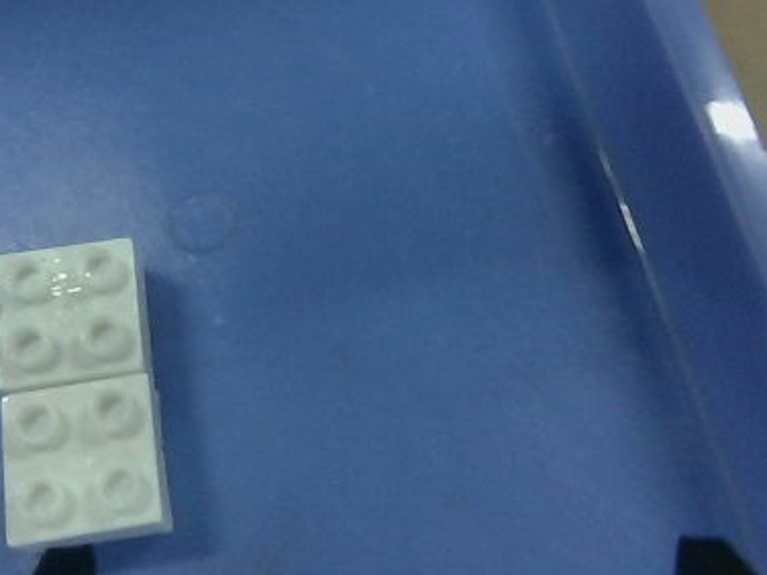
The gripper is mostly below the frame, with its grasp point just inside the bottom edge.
How much up or down, in end-effector terms, separates the jaws' aim from the tray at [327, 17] in cm? Return JSON. Count up as positive. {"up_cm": 10.7}
how far is the tray in front of gripper along the direction its pointing
I need it in cm. Return JSON. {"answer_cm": 12.1}
How far is the tray laterally from where the fingertips are in cm? Return JSON. Use signs: + is right. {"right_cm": -0.8}
